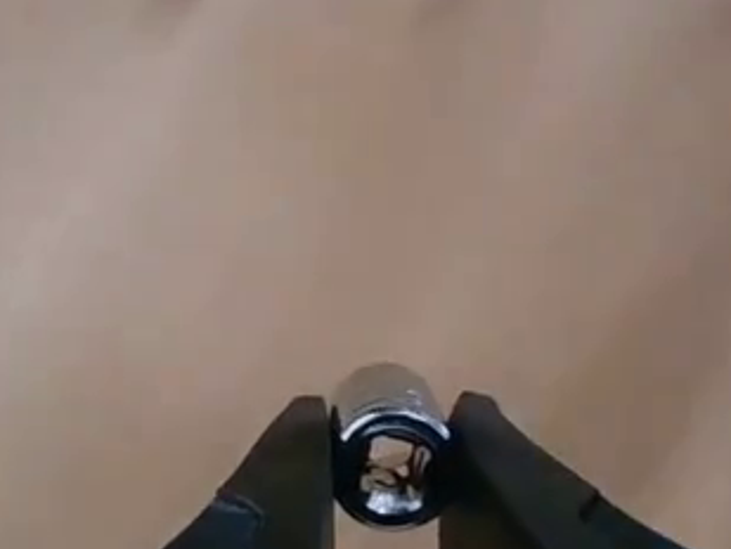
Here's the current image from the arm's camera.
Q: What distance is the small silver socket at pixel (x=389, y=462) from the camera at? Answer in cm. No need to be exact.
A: 9 cm
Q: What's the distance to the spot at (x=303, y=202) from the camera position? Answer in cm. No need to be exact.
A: 17 cm
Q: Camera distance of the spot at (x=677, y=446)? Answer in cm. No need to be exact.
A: 19 cm
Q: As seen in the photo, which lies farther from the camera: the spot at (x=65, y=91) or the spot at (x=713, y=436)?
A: The spot at (x=713, y=436)
